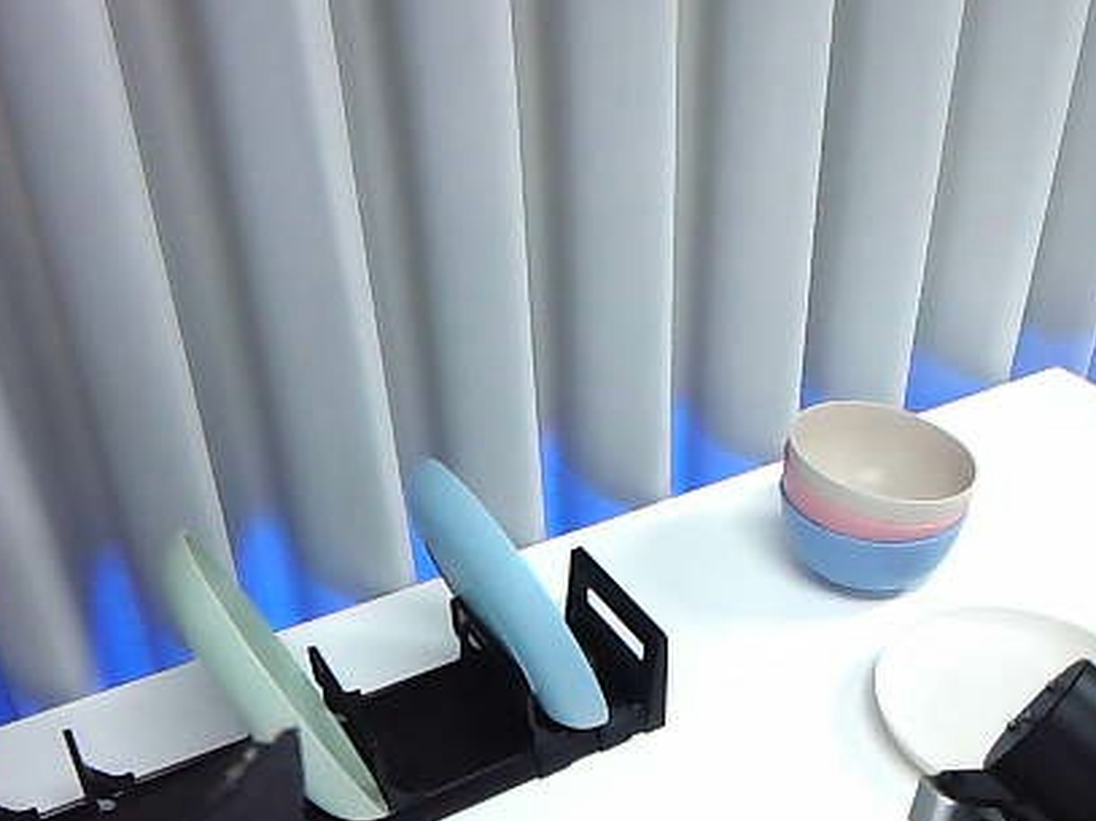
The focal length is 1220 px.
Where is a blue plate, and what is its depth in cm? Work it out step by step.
Position in the image: (480, 569)
Edge pixels: (415, 470), (593, 726)
Span in the image = √((593 - 415)² + (726 - 470)²) = 312 px
Real span ≈ 19.4 cm
Distance = focal length · real span / span in the image = 1220 · 19.4 / 312 = 75.9 cm
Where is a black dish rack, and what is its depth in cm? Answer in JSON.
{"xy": [445, 738], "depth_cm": 79.6}
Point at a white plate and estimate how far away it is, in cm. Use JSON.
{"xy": [960, 676], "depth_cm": 90.3}
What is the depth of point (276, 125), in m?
0.737
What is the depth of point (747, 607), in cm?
96.3
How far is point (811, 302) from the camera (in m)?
1.111
